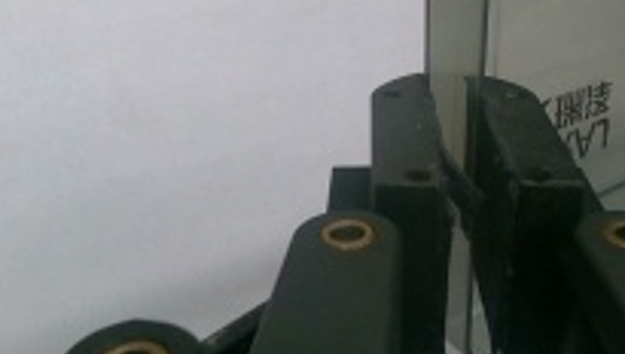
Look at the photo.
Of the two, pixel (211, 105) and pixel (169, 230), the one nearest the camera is pixel (169, 230).
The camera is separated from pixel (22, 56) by 186 millimeters.
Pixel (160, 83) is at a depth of 190 millimeters.
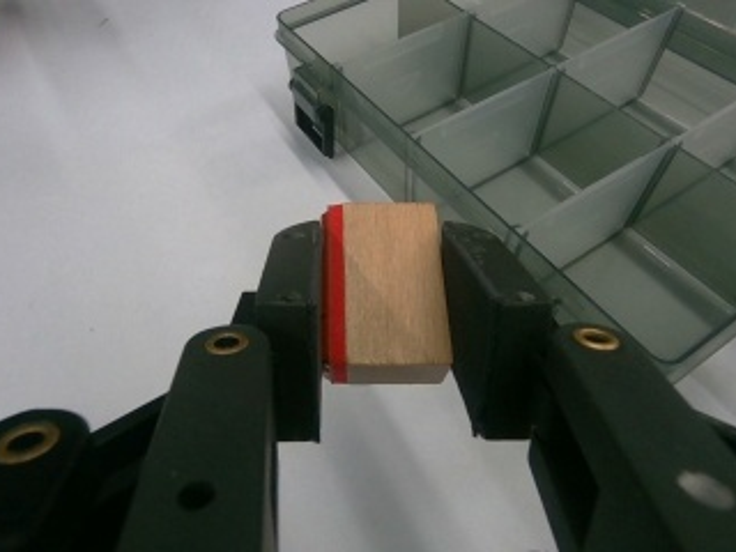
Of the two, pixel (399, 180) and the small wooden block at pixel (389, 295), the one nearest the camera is the small wooden block at pixel (389, 295).
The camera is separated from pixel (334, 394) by 157 millimeters.
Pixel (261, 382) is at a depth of 63 millimeters.
